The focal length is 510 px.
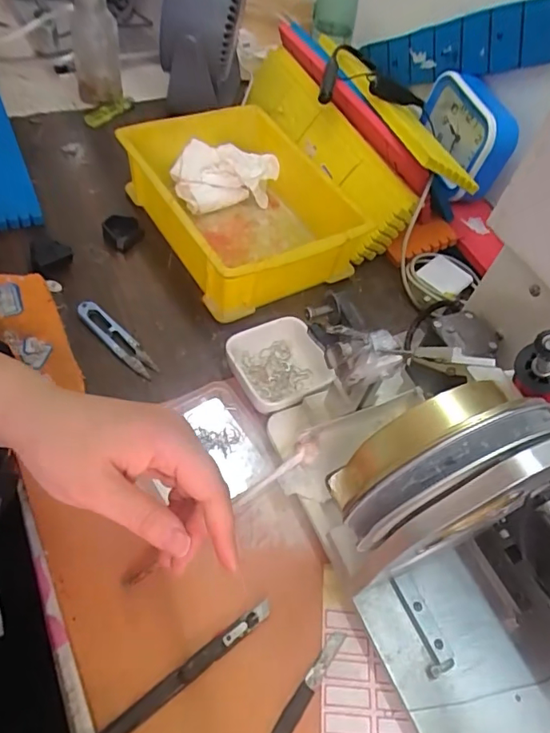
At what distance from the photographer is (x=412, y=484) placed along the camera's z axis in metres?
0.228

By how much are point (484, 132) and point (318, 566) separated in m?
0.494

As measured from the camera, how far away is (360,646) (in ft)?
1.148

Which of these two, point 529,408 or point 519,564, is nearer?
point 529,408

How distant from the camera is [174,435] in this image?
283 millimetres

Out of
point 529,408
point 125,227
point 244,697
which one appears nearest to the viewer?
point 529,408

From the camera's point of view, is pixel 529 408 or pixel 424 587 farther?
pixel 424 587

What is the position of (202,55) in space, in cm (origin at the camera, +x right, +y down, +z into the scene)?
(-9.7, -41.9, 68.6)

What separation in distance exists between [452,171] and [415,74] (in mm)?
288

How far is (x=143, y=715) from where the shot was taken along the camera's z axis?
0.309 metres

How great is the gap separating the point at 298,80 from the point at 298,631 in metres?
0.636

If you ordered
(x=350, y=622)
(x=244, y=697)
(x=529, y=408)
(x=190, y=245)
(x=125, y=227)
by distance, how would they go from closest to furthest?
(x=529, y=408) < (x=244, y=697) < (x=350, y=622) < (x=190, y=245) < (x=125, y=227)

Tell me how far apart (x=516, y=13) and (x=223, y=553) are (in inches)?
24.87

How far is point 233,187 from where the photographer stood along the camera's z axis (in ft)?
1.979

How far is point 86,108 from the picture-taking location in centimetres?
67.3

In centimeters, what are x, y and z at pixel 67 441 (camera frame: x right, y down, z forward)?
(-10.8, 3.9, 26.6)

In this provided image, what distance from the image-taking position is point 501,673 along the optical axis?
0.337 m

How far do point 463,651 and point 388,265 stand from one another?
38.9 cm

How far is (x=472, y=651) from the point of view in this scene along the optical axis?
0.343 m

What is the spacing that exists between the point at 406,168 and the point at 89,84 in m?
0.432

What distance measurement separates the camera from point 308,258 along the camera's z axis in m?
0.481

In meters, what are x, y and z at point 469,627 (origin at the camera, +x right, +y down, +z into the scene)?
(0.135, 0.180, 0.352)
